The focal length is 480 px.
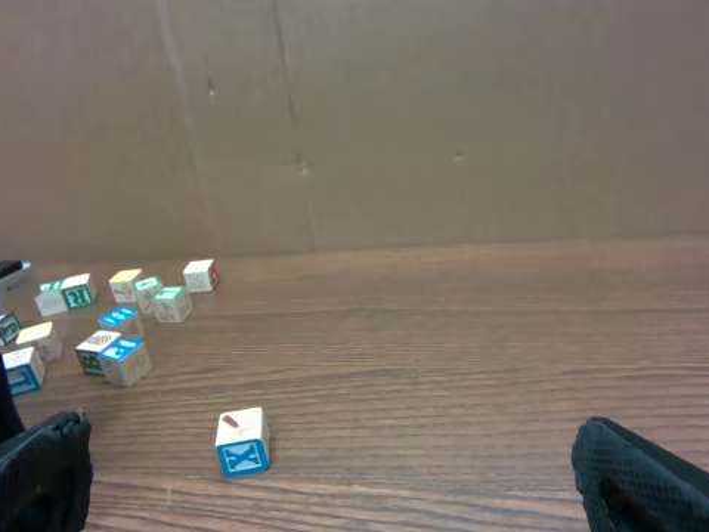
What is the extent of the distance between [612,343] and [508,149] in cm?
26.0

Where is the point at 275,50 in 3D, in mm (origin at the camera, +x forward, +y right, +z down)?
(551, -92, -249)

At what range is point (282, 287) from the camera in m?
0.571

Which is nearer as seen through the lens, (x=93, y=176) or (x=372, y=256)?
(x=372, y=256)

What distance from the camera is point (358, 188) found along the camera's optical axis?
1.997 ft

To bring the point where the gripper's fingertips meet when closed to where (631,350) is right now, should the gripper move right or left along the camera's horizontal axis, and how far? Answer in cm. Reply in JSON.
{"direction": "right", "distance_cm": 22.7}

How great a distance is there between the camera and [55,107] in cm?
63.0

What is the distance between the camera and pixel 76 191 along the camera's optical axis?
0.684 meters

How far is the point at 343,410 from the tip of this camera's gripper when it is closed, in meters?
0.284

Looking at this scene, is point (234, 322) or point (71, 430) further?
point (234, 322)

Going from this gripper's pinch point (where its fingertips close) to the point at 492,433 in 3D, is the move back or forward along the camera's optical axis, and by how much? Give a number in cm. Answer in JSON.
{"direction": "forward", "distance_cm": 23.5}

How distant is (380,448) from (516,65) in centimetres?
42.7

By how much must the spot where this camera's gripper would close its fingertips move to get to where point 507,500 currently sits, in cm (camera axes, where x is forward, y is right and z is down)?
(18.9, 9.2, 10.4)

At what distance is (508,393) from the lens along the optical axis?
0.364 m

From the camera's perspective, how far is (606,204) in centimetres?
57.4

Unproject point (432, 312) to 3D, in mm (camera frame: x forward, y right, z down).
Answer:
(480, 77, 46)

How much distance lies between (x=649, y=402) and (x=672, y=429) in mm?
26

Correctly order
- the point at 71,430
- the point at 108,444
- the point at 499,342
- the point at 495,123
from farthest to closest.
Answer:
the point at 495,123 → the point at 499,342 → the point at 108,444 → the point at 71,430

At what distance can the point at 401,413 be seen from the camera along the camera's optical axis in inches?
14.16

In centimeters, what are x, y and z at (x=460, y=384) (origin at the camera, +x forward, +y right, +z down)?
(37.9, 8.3, 9.4)

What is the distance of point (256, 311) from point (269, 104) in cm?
25.1

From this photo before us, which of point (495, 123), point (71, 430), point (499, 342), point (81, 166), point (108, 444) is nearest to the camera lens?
point (71, 430)

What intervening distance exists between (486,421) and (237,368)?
0.725ft

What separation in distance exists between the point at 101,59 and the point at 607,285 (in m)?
0.645

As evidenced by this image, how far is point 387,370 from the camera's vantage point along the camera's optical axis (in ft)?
1.336

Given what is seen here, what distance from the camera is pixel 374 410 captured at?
0.365 metres

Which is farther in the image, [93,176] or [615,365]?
[93,176]
